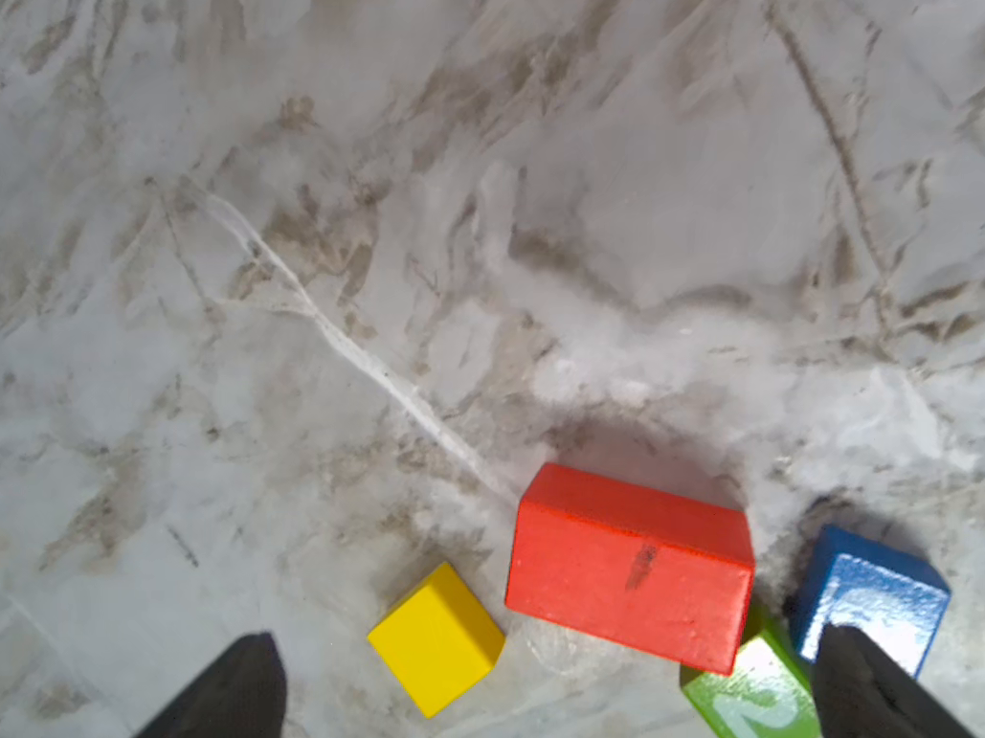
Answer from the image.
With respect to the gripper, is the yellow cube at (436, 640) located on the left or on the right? left
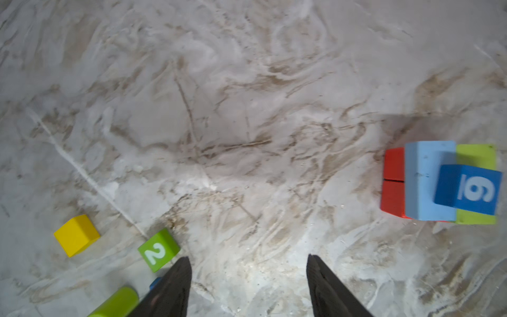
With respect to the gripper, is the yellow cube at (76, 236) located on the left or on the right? left
